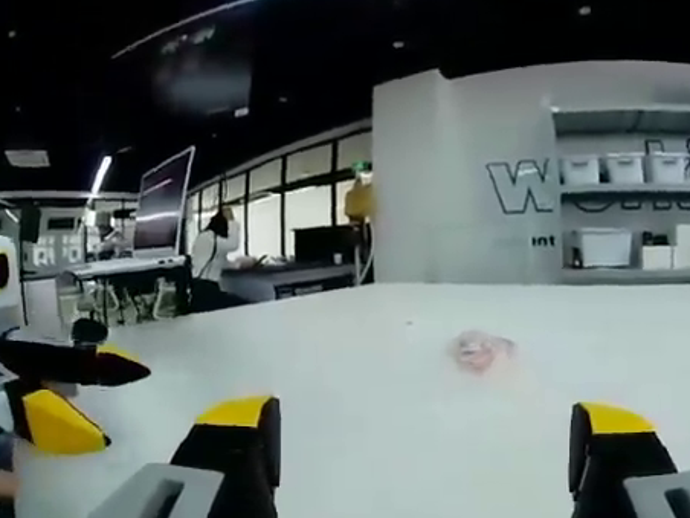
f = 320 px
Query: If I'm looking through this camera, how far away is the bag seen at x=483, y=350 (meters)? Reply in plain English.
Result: In camera coordinates, the bag seen at x=483, y=350 has a depth of 0.36 m.
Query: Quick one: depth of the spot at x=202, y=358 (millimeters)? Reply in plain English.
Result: The range from the camera to the spot at x=202, y=358 is 410 mm.
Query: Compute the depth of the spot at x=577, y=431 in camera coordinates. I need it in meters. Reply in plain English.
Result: The estimated depth of the spot at x=577, y=431 from the camera is 0.08 m.
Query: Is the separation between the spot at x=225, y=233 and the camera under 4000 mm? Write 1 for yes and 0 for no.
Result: 1
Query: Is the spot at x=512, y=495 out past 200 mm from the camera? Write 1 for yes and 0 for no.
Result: 0
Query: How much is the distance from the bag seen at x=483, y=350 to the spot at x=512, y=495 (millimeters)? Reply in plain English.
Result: Between the bag seen at x=483, y=350 and the spot at x=512, y=495, the distance is 256 mm.
